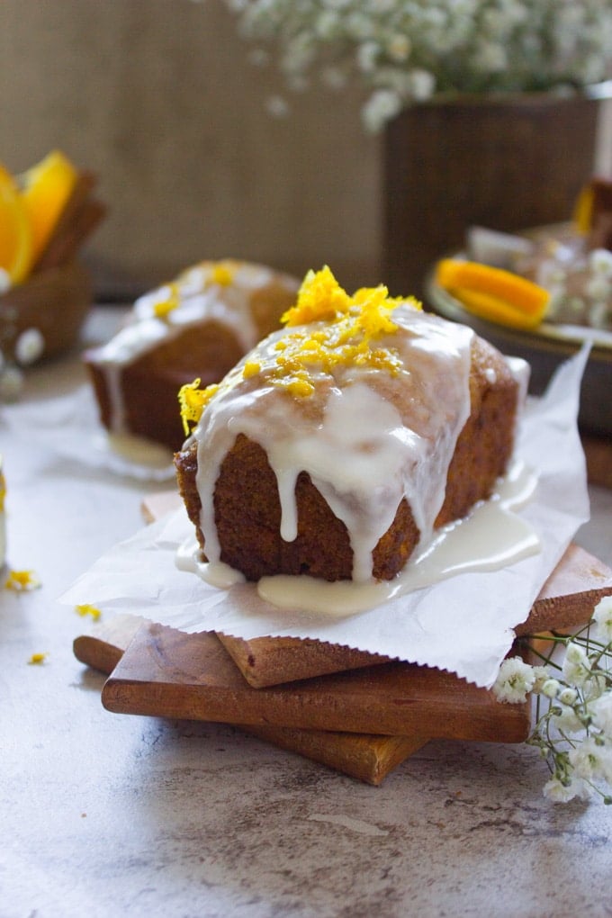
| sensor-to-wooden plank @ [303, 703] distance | 51.0 cm |
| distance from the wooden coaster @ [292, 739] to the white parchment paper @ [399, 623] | 5.1 cm |
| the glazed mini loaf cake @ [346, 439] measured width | 9.3 cm |
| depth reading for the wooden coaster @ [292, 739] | 51.9 cm |
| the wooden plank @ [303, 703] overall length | 13.3 cm |
